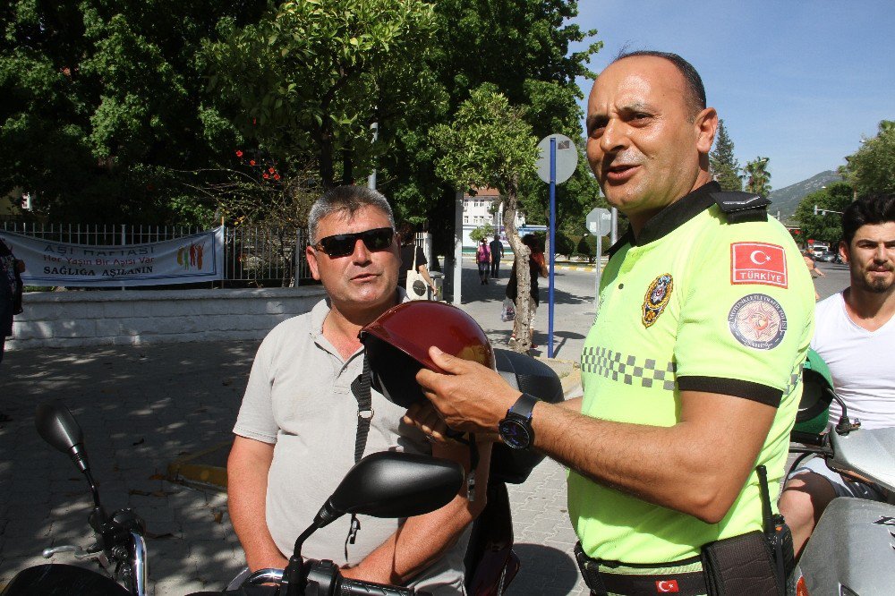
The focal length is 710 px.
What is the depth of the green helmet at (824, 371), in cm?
239.8
